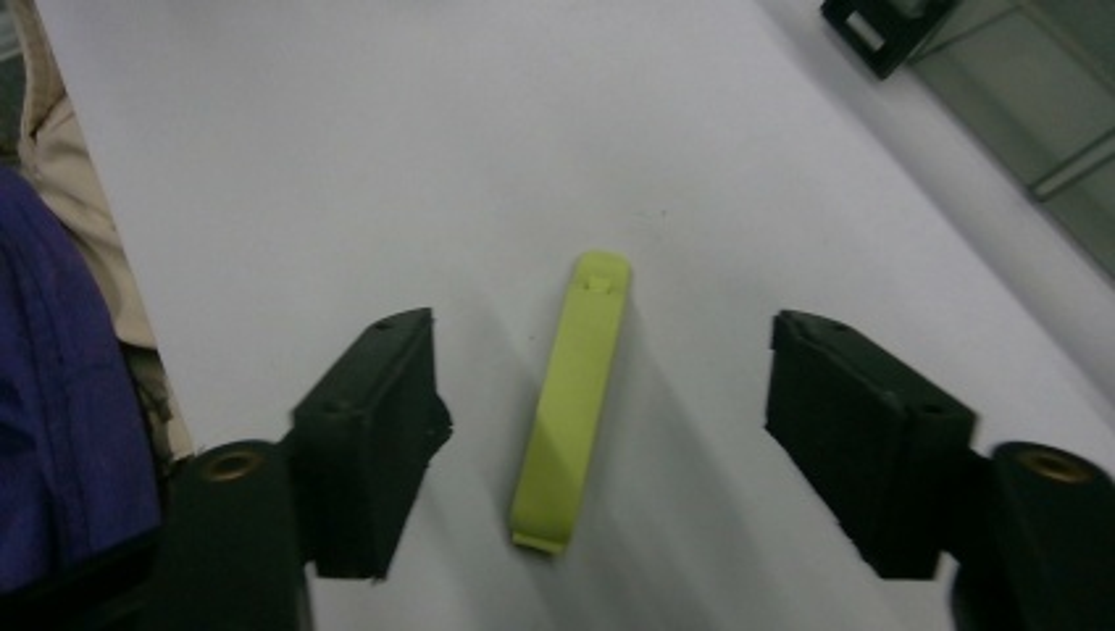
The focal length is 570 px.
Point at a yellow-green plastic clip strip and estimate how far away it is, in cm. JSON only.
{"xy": [571, 400], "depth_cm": 11.9}
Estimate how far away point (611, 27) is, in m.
0.164
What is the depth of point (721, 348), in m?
0.134
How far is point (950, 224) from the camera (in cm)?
14.2
